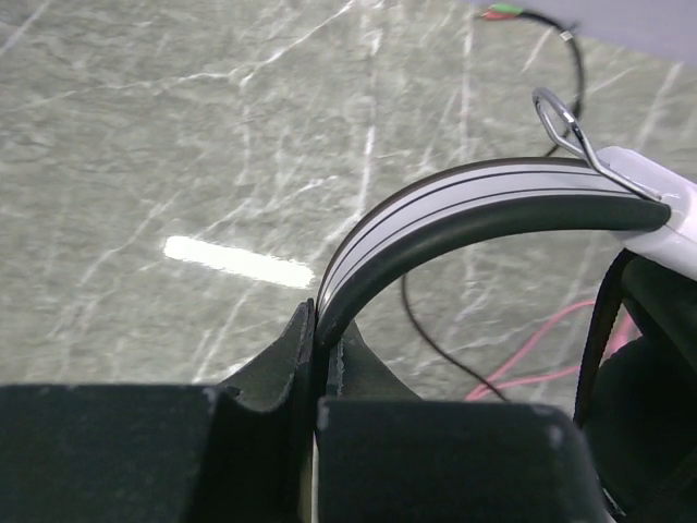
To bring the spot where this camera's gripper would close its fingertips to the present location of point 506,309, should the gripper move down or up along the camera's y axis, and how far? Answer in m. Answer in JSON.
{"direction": "down", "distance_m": 0.029}

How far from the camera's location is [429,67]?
17.95 inches

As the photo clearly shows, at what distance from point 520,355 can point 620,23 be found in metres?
0.368

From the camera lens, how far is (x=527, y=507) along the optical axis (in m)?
0.031

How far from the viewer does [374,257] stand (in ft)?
0.330

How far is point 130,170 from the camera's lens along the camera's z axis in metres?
0.426

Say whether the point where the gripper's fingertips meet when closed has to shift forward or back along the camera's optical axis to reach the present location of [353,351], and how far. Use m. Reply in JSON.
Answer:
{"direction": "back", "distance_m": 0.044}

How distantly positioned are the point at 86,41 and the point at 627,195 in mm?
526

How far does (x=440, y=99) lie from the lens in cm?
45.3

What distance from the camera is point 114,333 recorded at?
0.407 metres

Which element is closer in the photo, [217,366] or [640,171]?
[640,171]

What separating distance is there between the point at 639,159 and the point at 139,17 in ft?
1.665

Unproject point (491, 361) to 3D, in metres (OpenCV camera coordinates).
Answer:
(0.144, 0.097, 0.424)

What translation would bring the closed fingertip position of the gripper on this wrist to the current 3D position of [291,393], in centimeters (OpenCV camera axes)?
(-0.4, 0.6, -7.3)

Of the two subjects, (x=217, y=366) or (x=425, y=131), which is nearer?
(x=217, y=366)

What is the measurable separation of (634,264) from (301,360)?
10.3 centimetres

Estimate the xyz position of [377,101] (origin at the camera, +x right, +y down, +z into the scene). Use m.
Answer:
(0.032, -0.171, 0.448)

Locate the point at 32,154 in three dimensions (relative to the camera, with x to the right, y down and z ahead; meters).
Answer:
(-0.315, -0.110, 0.422)

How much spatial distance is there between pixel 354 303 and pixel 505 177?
0.046 meters

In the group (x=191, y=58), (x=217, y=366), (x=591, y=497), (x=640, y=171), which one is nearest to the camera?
(x=591, y=497)

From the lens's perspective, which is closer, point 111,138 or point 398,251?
point 398,251

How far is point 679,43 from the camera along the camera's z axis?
1.493ft

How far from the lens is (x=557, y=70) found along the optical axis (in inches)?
18.28

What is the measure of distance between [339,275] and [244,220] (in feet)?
1.097

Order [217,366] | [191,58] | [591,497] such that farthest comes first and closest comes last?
[191,58] > [217,366] > [591,497]

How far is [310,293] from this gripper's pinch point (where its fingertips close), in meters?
0.274

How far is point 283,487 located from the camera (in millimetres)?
64
